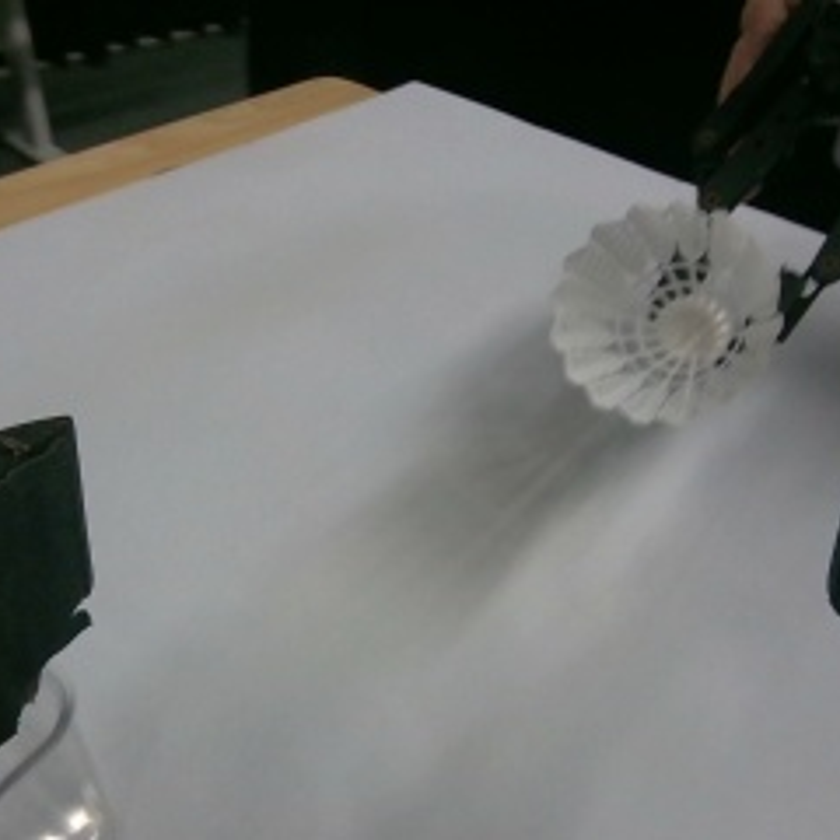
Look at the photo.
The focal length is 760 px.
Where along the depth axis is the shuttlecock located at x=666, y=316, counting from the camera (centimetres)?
24.3 cm.
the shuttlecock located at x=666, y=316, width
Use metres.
0.072 m.
